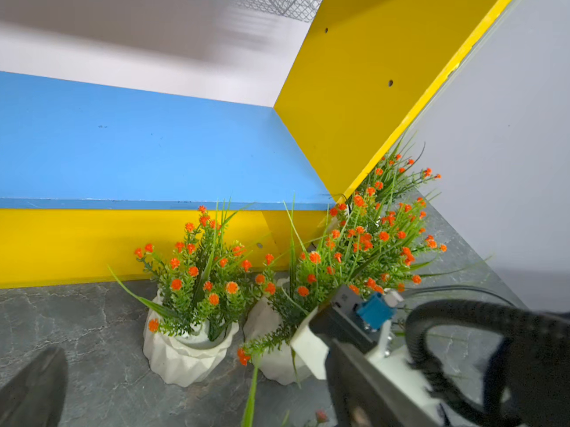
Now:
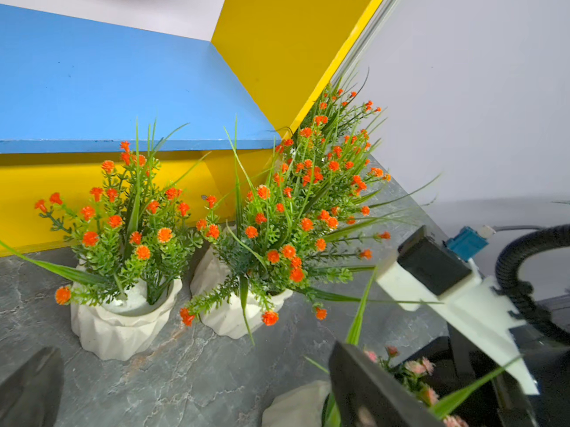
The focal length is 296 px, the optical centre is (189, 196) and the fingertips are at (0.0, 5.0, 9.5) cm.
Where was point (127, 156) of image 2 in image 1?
[203, 219]
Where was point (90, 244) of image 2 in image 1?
[175, 288]
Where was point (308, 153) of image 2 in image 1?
[360, 220]
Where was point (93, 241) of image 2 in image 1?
[178, 286]
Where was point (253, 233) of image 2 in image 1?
[304, 292]
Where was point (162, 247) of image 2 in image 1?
[227, 296]
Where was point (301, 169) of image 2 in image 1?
[353, 234]
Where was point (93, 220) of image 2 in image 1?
[177, 269]
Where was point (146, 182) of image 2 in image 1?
[218, 241]
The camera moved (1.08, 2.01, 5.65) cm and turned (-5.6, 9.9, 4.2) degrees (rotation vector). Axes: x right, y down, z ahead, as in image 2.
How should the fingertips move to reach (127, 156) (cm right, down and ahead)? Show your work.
Same point in image 1: (203, 219)
Lens distortion: small, but non-square pixels can throw off triangulation
Estimated depth ≈ 19.8 cm
Right of the camera ≈ -4.2 cm
Down from the camera ≈ -2.5 cm
From the fingertips = (right, down, depth) - fingertips = (-4.2, -2.5, 19.8) - (0.0, 5.0, 9.5) = (-4.2, -7.5, 10.3) cm
Between the fingers? no
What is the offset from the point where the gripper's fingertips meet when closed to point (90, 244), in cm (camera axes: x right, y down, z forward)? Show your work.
Same point in image 1: (175, 288)
Lens distortion: small
Without the rotation = (175, 288) rotated by (5.6, -9.9, -4.2) degrees = (130, 261)
Parallax in x = 130 - 90 = 40 px
Pixels from centre = 130 - 189 = -59 px
Depth = (focal length · move right - pixels from centre · move ahead) / parallax = (296 · 1.08 - (-59) · 5.65) / 40 = (319.68 - (-333.35)) / 40 = 653.03 / 40 = 16.3 cm
Right of the camera ≈ -5.5 cm
Down from the camera ≈ 2.5 cm
From the fingertips = (right, down, depth) - fingertips = (-5.5, 2.5, 16.3) - (0.0, 5.0, 9.5) = (-5.5, -2.5, 6.8) cm
Between the fingers? no
